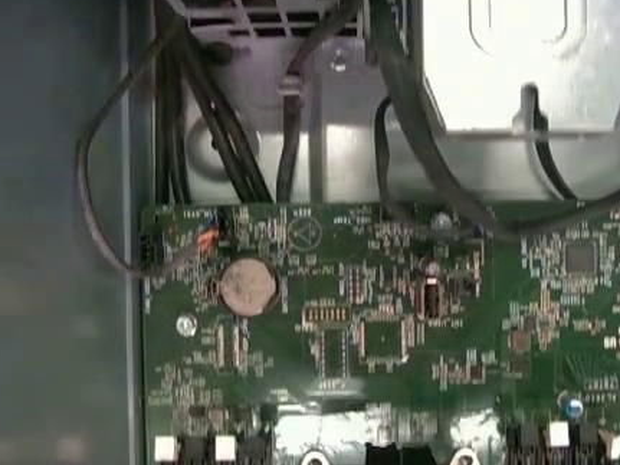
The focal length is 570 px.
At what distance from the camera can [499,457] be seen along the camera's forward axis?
20.5 centimetres

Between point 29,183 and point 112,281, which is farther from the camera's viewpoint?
point 112,281

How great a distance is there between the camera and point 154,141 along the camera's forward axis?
9.19 inches

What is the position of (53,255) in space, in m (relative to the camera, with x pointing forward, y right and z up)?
(0.162, -0.070, -0.006)

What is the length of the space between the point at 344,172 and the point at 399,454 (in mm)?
111

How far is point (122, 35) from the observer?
211 millimetres

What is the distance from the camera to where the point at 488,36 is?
0.127 metres

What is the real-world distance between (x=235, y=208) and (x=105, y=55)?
66 mm

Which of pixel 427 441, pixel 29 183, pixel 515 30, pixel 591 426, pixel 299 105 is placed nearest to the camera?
pixel 515 30

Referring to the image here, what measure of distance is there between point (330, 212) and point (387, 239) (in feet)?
0.078

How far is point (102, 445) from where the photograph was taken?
189 millimetres

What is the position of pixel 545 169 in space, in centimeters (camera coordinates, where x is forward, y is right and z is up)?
(21.0, 9.0, 2.4)

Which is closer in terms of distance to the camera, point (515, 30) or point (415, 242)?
point (515, 30)

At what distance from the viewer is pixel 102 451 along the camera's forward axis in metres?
0.189

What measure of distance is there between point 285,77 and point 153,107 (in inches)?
2.14

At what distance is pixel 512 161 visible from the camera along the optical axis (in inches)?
8.66

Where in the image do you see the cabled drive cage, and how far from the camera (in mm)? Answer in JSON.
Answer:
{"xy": [512, 17], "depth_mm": 127}

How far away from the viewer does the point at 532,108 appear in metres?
0.128
